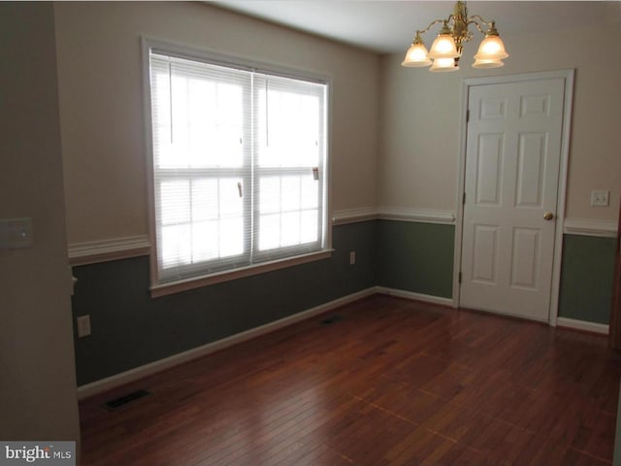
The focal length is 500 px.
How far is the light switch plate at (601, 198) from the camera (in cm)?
394.7
